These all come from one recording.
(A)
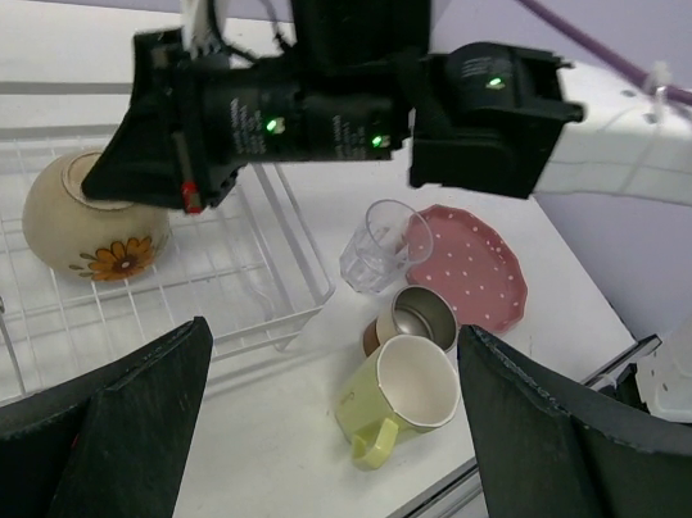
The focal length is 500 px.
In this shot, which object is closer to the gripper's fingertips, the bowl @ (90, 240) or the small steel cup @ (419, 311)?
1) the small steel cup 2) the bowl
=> 2) the bowl
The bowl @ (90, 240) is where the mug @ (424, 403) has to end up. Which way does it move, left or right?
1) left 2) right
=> 1) left
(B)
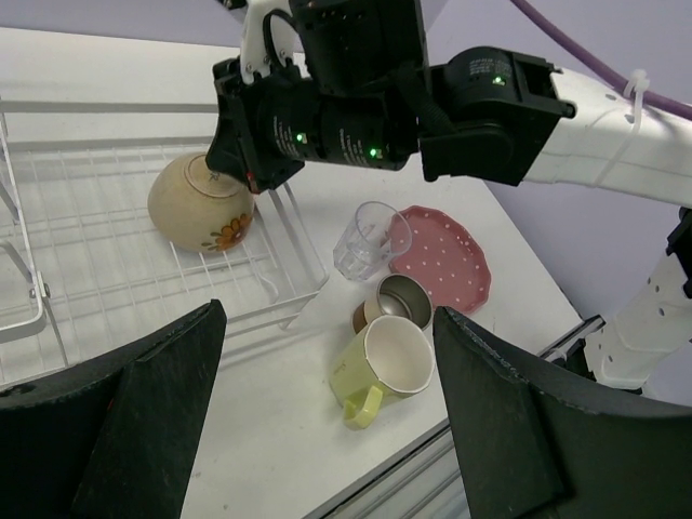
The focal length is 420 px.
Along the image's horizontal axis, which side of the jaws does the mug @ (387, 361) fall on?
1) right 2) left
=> 1) right
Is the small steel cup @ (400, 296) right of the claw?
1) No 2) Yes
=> 2) Yes
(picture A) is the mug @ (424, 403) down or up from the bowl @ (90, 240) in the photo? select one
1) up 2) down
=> 2) down
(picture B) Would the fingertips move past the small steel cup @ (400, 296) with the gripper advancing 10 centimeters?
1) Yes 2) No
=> 2) No
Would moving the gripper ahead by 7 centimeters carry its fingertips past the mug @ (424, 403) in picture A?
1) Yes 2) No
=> 2) No
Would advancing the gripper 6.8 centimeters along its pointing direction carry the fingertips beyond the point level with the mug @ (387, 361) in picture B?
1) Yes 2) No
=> 2) No
